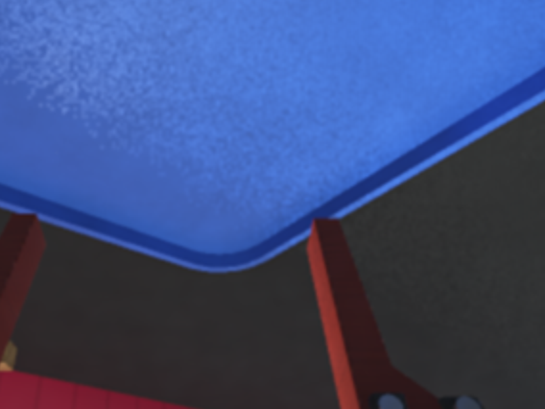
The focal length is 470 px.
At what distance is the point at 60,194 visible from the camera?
26.5cm

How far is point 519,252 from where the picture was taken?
15.73 inches

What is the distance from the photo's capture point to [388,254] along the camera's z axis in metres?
0.379

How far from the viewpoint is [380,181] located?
28.0cm

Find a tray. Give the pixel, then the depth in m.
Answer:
(206, 8), 0.183 m

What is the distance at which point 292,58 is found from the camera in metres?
0.209

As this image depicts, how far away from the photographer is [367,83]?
0.228 meters

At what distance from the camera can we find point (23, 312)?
399 millimetres

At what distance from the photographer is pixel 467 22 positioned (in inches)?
8.19
